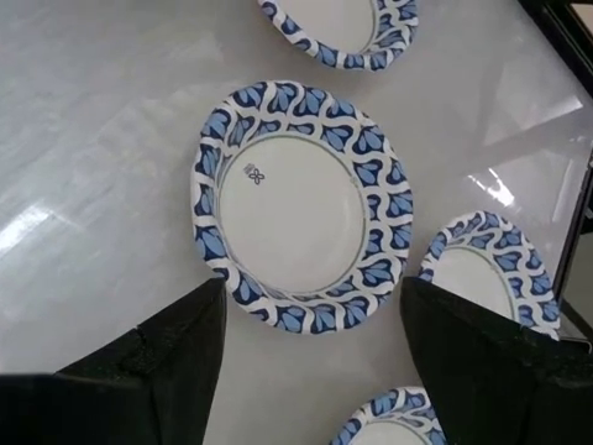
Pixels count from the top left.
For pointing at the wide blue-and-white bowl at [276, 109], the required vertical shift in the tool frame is up.
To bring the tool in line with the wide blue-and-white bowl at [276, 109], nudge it left.
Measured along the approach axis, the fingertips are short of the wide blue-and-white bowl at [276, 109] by 0.218 meters.
